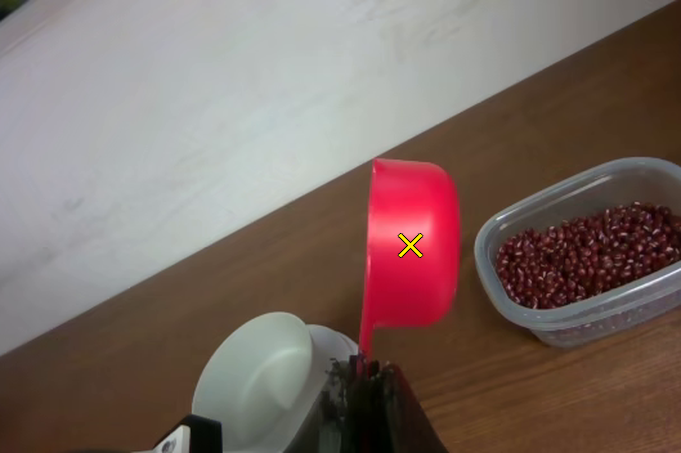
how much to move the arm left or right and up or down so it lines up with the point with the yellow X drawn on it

right 8 millimeters, then up 31 millimeters

